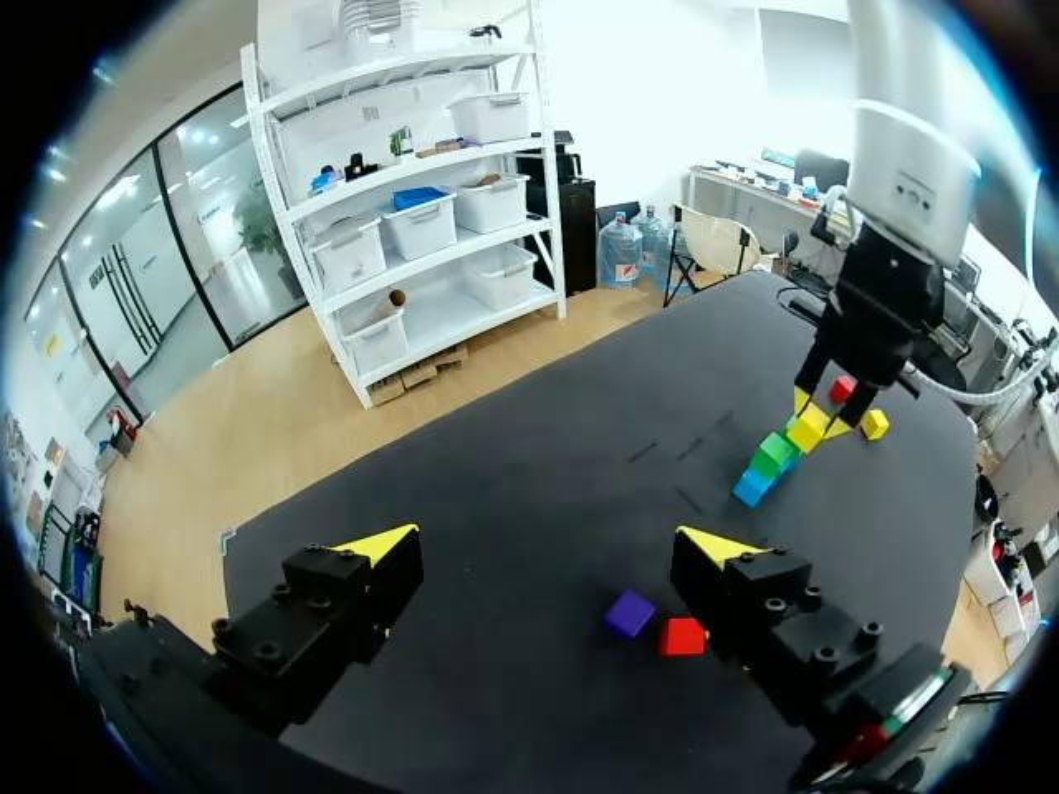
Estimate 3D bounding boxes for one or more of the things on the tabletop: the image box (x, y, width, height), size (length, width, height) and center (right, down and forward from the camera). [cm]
1. blue cube: [733, 468, 41, 40], [3.5, 2.1, 3.1], [22.0, 9.3, 28.9] cm

